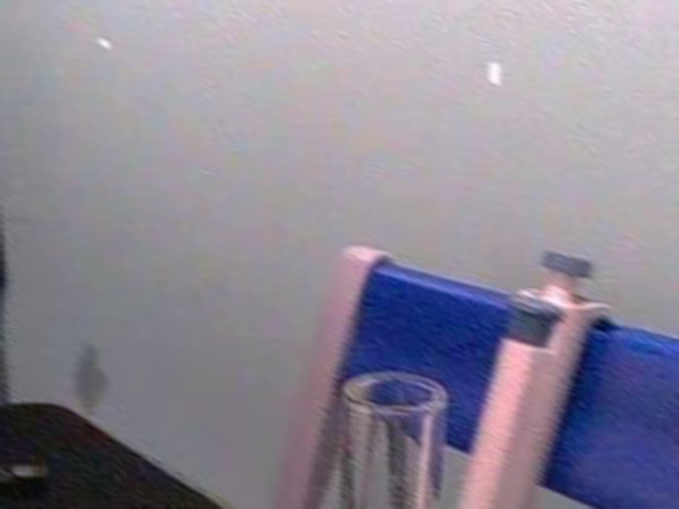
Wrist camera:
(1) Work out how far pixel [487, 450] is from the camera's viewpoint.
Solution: 332 mm
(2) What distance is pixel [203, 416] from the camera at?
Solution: 765 mm
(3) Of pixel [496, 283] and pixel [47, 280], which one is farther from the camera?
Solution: pixel [47, 280]
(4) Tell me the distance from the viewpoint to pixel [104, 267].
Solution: 862 mm
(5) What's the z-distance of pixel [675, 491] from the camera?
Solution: 310 mm
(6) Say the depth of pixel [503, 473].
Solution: 330 mm
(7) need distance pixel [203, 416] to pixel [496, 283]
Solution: 342 mm
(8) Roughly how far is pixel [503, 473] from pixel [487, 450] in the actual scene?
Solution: 10 mm
